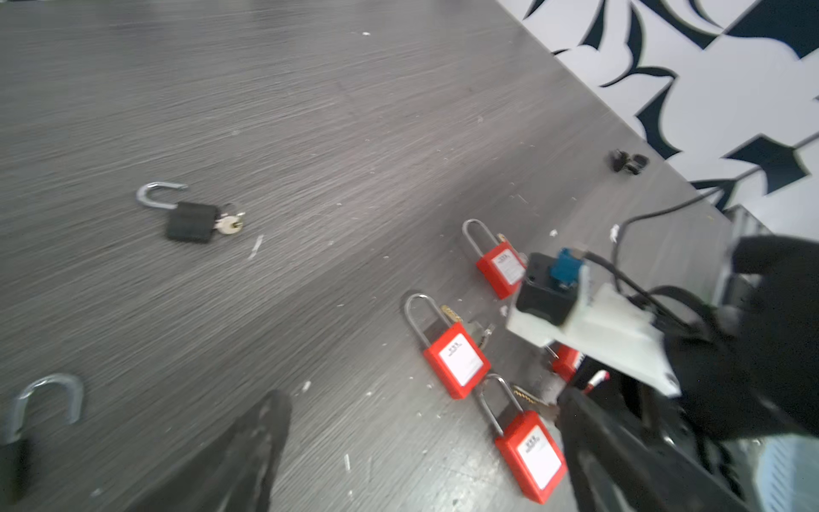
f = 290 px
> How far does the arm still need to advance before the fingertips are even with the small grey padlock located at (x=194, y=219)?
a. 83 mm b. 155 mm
b. 155 mm
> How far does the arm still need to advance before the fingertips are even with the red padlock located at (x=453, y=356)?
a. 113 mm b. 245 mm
a. 113 mm
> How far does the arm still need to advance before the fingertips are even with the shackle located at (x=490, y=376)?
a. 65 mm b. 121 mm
b. 121 mm
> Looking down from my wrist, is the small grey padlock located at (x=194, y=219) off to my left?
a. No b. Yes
b. Yes
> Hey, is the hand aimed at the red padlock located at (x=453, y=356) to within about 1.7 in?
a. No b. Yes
a. No
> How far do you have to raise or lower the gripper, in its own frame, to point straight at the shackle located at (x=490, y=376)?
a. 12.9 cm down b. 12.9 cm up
a. 12.9 cm down
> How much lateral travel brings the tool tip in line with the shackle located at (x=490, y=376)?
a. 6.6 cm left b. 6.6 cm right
b. 6.6 cm right
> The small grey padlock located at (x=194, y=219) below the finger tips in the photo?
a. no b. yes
a. no
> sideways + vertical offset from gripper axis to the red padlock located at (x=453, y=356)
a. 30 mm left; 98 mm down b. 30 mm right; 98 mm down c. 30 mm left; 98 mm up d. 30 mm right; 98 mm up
b. 30 mm right; 98 mm down
